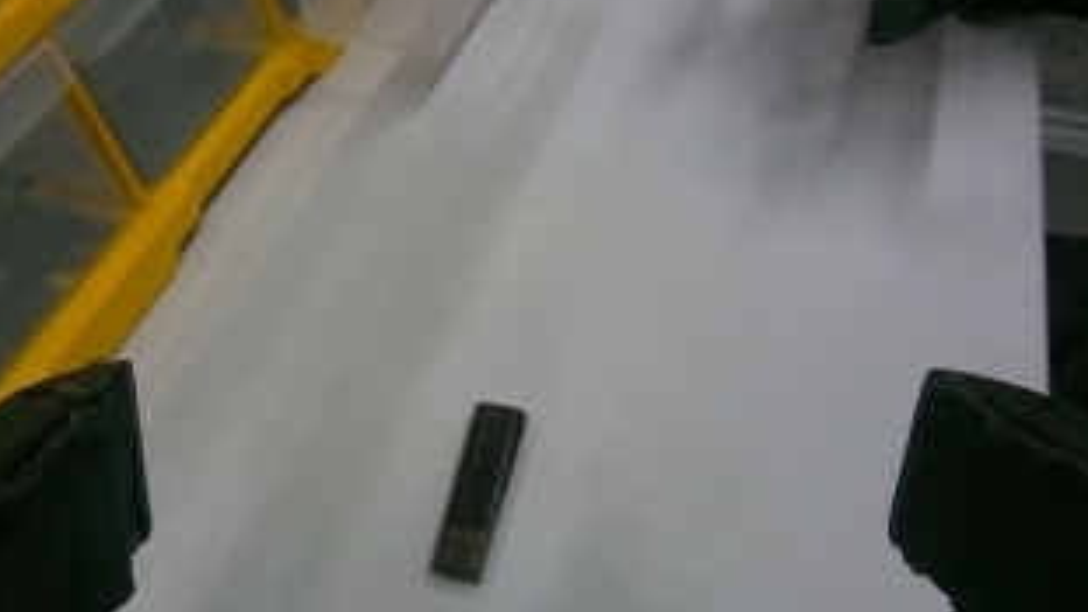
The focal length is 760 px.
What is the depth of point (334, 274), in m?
0.319
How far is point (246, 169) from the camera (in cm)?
36.4
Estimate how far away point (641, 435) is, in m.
0.261
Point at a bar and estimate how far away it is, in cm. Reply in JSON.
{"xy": [481, 491], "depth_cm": 24.7}
